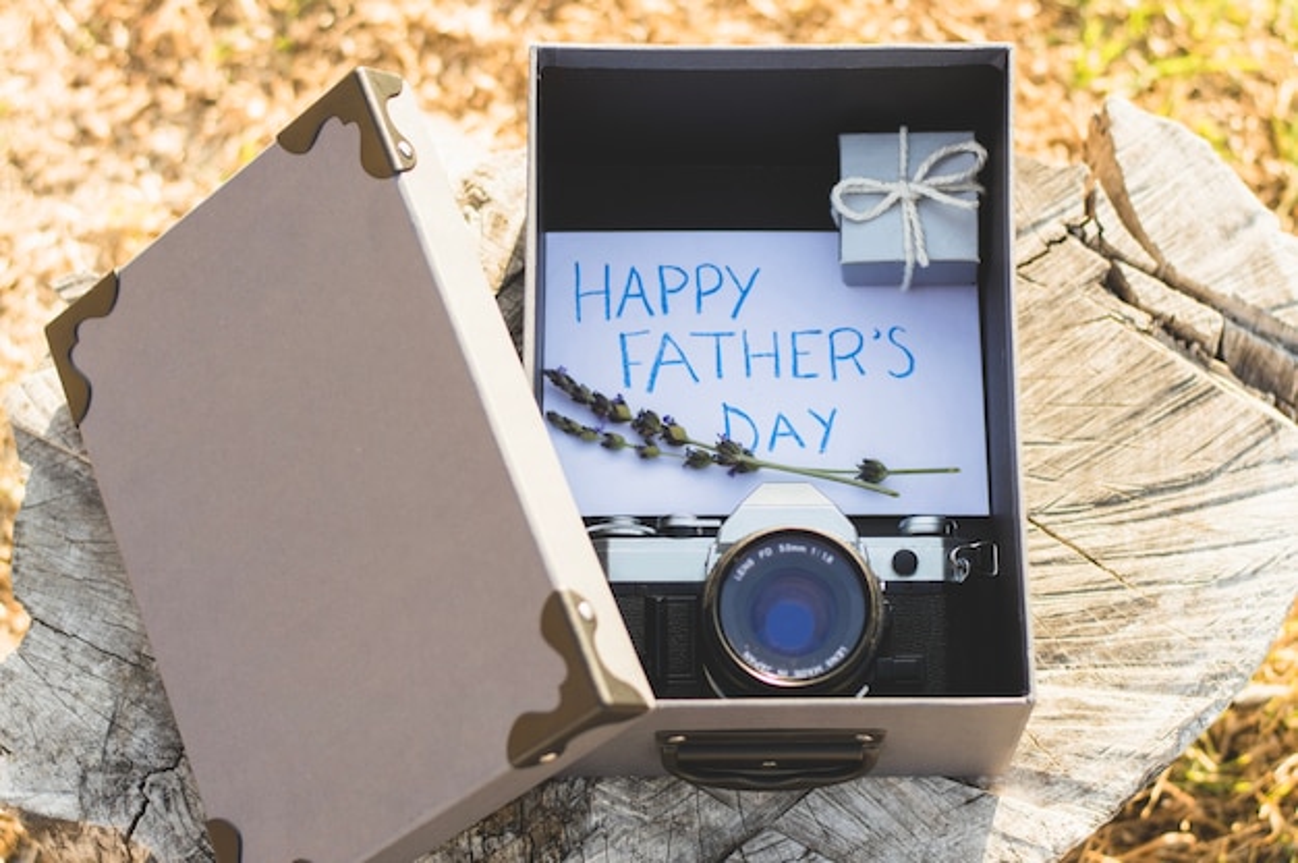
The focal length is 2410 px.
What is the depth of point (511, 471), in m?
0.767
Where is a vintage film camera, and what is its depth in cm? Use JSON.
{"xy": [795, 600], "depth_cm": 84.9}
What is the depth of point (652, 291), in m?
0.941
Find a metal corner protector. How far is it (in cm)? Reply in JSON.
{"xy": [577, 687], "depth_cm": 74.7}
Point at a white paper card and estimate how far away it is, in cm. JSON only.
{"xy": [759, 370], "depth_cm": 93.2}
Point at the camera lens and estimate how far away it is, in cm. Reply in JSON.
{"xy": [791, 615], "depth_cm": 84.9}
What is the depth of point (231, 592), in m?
0.811
